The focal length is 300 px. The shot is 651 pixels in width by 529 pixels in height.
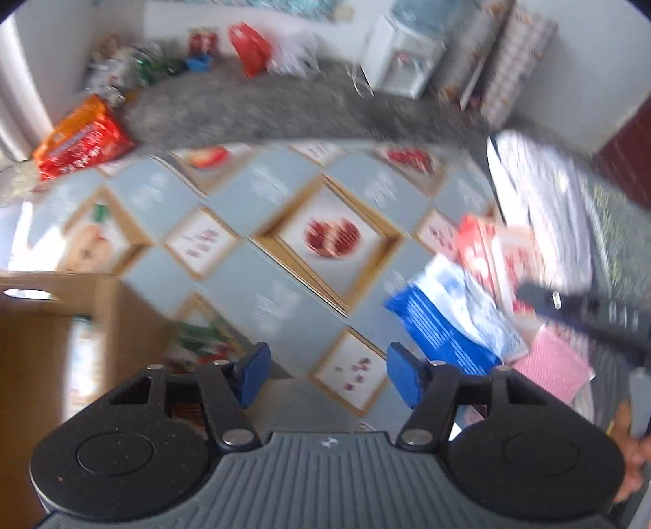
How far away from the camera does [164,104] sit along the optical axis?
96.5 cm

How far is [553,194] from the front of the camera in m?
0.35

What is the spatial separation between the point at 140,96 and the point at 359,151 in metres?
1.22

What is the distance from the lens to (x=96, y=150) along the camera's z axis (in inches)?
31.83

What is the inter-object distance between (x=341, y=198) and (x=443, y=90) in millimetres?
1419

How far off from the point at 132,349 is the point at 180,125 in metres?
1.06

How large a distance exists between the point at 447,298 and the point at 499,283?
3.44 inches

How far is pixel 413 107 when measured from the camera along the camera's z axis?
123.3 cm

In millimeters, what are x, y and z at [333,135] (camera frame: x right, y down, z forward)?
(18, -531, 1038)

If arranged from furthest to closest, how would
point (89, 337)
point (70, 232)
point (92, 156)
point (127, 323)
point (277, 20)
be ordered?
point (277, 20)
point (92, 156)
point (70, 232)
point (89, 337)
point (127, 323)

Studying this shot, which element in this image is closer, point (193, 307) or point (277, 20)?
point (193, 307)

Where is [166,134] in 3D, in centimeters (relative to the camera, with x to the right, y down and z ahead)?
(-59.2, -52.5, 90.5)

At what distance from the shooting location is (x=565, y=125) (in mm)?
1501

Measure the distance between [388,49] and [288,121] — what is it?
0.57 metres

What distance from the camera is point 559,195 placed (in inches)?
14.08

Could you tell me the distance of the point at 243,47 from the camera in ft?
3.34

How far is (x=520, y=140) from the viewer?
36.1cm

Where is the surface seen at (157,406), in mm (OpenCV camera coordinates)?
(-45, 34, 66)

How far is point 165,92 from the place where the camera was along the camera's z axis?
0.99 metres

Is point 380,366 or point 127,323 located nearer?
point 127,323

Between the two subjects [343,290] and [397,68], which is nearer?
[343,290]

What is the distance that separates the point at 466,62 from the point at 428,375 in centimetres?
161.5

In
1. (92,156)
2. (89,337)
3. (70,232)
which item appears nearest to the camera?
(89,337)
